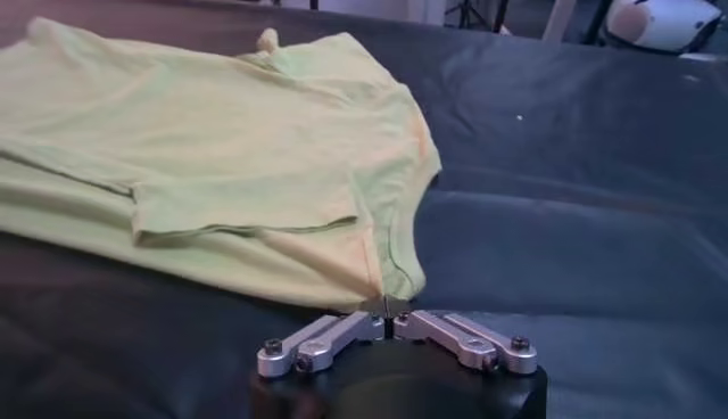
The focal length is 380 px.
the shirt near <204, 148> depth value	37.1 centimeters
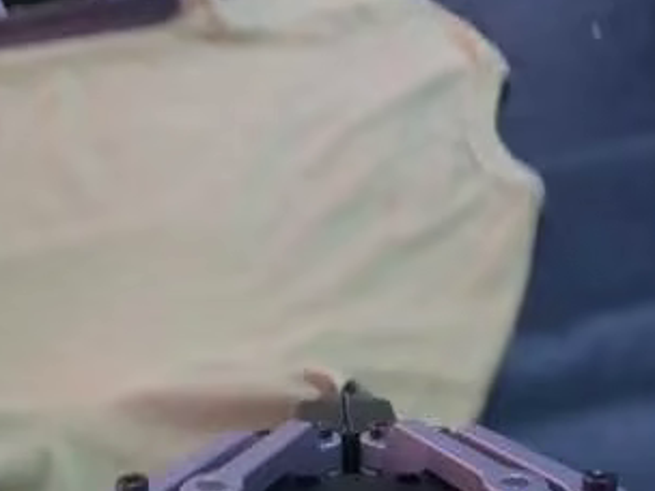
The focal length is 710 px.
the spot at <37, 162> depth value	55.3 centimeters
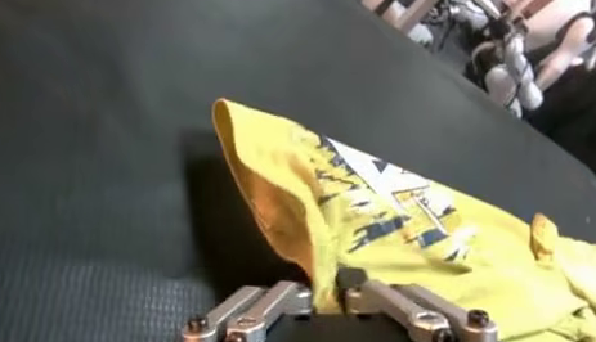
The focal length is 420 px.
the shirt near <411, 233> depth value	28.9 centimeters
